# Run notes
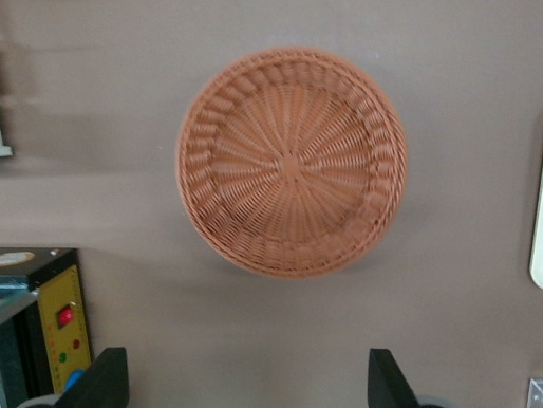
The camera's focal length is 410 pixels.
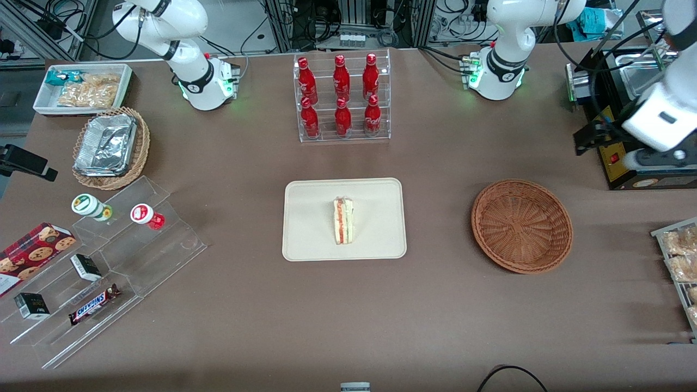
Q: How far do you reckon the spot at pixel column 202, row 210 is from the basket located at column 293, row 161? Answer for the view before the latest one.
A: About 140 mm
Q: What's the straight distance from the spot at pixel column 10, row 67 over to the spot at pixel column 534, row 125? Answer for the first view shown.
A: About 717 mm
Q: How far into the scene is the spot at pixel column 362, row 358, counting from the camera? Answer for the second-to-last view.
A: About 626 mm
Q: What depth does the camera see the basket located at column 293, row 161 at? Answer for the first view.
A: About 559 mm
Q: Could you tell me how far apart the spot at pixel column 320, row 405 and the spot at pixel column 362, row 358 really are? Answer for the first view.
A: About 109 mm
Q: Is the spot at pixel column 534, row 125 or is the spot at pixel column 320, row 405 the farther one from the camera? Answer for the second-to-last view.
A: The spot at pixel column 320, row 405
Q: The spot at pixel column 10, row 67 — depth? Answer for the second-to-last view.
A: About 582 mm
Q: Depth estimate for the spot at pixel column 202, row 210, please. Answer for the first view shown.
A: About 557 mm
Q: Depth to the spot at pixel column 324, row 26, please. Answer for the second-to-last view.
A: About 537 mm
